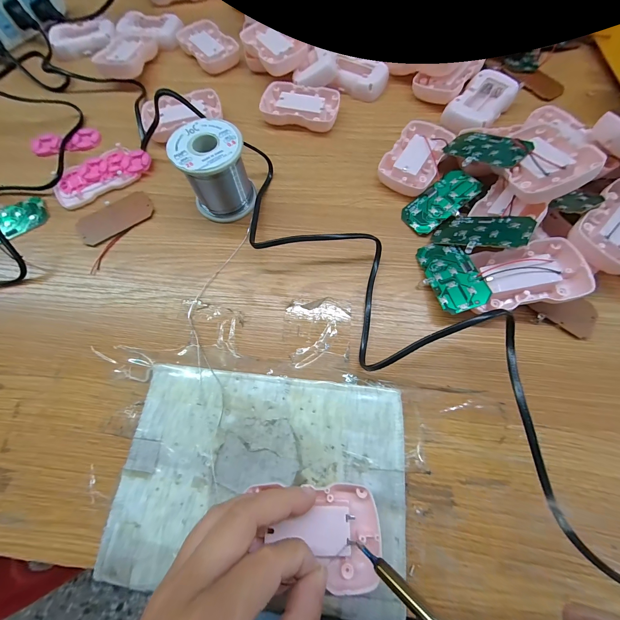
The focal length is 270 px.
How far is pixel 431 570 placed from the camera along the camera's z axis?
18.0 cm

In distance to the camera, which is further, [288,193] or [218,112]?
[218,112]

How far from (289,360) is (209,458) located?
92 mm

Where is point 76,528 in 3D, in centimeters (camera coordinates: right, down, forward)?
(-16.5, 15.5, 19.3)

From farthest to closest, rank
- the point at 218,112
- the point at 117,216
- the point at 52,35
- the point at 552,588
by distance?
1. the point at 52,35
2. the point at 218,112
3. the point at 117,216
4. the point at 552,588

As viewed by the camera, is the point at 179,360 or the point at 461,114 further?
the point at 461,114

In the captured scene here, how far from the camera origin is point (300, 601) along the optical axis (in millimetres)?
135

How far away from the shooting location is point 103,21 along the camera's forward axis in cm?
39.0

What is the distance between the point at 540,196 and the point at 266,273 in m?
0.239

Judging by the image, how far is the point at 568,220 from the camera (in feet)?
0.808

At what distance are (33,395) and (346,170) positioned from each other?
14.05 inches

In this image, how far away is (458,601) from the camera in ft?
0.570

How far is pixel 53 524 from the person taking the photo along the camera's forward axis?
196 millimetres

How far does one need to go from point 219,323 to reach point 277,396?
8.3 centimetres

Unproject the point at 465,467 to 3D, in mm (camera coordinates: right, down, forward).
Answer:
(113, 115, 200)

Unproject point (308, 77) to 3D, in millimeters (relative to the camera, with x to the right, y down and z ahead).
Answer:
(-2, -271, 320)

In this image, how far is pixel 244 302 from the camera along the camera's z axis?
24.9 cm

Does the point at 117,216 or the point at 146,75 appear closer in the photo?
the point at 117,216

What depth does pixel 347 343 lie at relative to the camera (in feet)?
0.767

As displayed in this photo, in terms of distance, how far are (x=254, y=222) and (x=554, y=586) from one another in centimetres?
34.3

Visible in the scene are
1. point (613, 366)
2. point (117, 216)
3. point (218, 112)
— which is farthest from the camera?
point (218, 112)

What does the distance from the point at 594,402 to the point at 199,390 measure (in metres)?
0.309

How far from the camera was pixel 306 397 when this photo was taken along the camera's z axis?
21.4 centimetres
